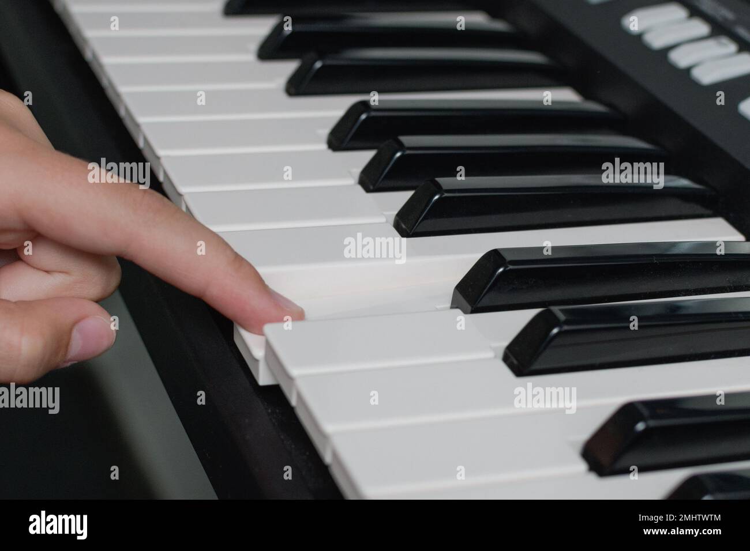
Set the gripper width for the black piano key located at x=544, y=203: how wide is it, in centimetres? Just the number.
1.3
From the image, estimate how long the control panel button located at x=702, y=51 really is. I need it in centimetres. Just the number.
2.0
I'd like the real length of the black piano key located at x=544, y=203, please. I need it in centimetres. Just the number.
8.2
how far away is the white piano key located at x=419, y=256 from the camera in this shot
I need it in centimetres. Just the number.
35.9
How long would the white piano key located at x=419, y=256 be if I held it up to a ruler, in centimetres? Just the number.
12.1
